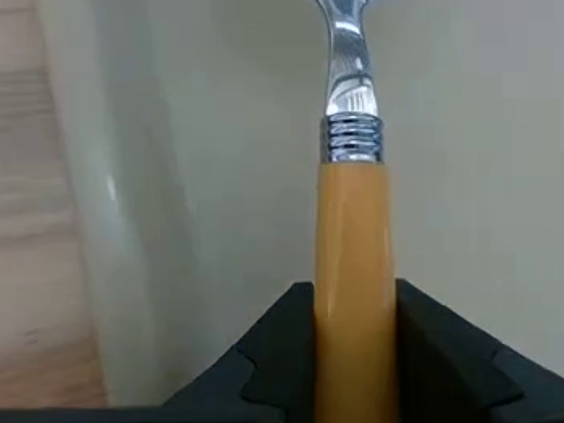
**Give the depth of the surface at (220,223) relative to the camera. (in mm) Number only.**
122

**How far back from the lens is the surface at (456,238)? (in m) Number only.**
0.139

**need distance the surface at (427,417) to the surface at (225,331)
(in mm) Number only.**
55

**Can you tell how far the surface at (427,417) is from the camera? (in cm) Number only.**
7.6

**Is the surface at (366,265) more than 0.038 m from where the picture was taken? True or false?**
true

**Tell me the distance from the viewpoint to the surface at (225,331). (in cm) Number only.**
11.9

